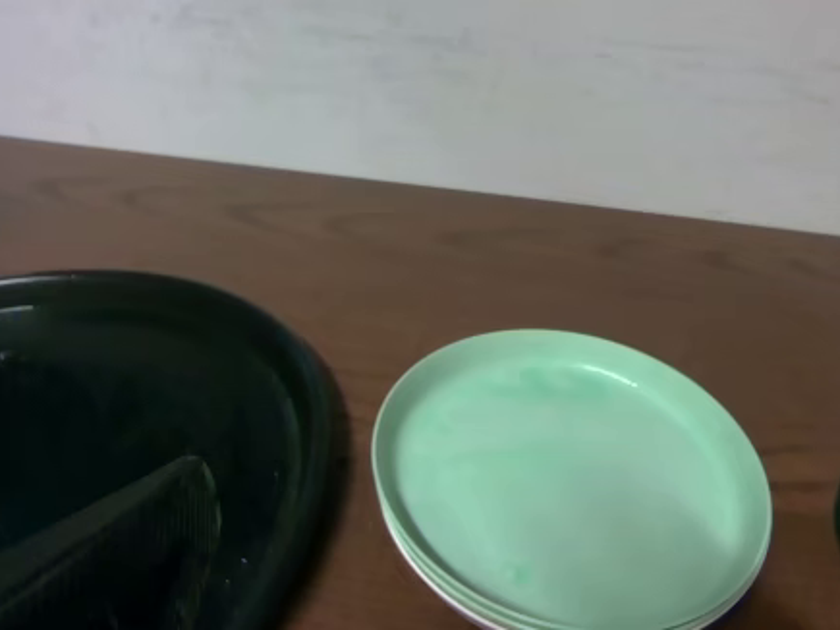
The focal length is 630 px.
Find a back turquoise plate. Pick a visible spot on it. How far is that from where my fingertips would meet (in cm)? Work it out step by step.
Where the fingertips would meet: at (512, 509), depth ≈ 9.5 cm
Back turquoise plate: at (568, 472), depth ≈ 30.9 cm
Forward = object depth - fingertip depth = 30.9 - 9.5 = 21.4 cm
Right of the fingertips ≈ 2.7 cm
Down from the fingertips ≈ 6.0 cm
Distance = sqrt(forward^2 + right^2 + down^2) = sqrt(21.4^2 + 2.7^2 + 6.0^2) = 22.4 cm
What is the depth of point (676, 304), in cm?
46.8
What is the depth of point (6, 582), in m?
0.059
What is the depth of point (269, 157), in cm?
64.0
